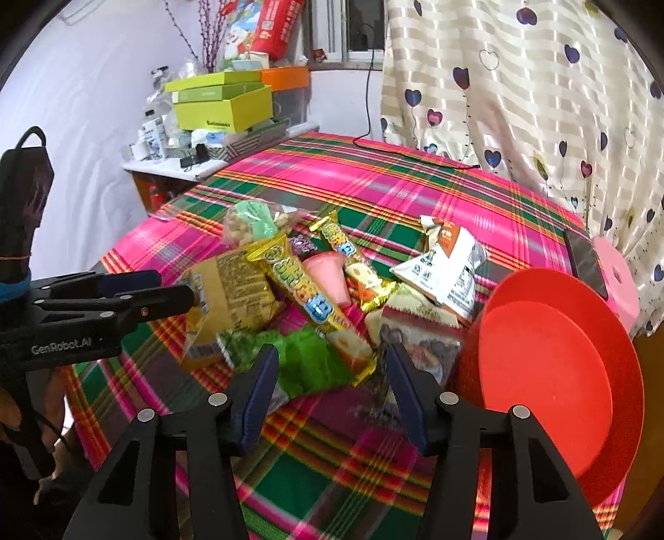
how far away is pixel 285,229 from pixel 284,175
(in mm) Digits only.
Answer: 212
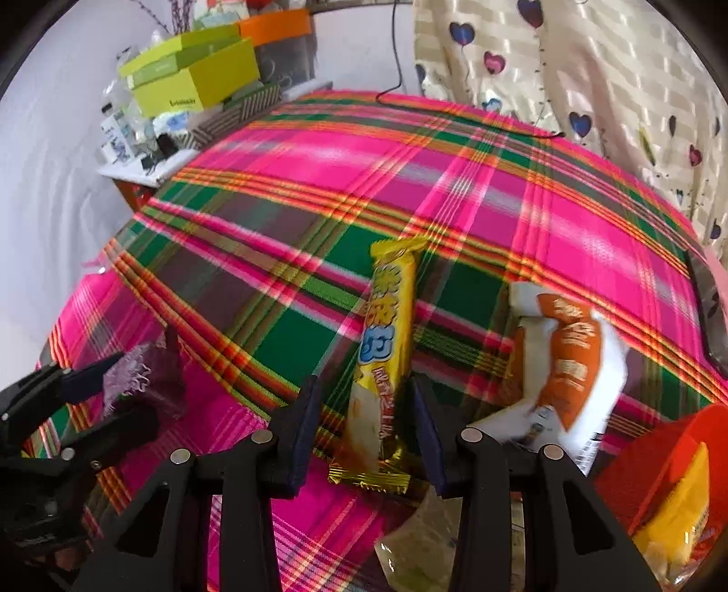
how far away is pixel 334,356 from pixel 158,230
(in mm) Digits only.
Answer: 242
